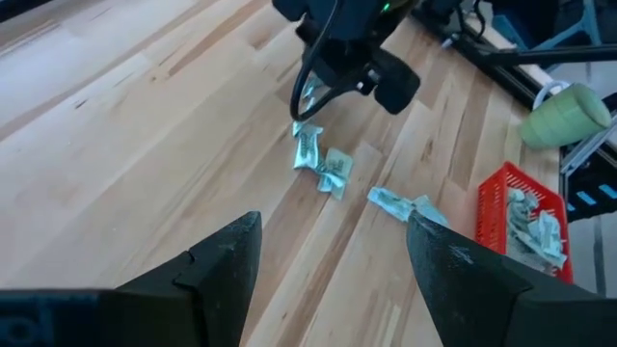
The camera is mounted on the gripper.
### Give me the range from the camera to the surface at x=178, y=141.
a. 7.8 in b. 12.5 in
b

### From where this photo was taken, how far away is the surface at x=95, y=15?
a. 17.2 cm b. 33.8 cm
b

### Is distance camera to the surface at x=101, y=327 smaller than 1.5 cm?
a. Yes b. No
b

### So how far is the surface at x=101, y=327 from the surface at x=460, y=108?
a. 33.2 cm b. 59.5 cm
b

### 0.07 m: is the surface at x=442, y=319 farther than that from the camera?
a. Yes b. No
a

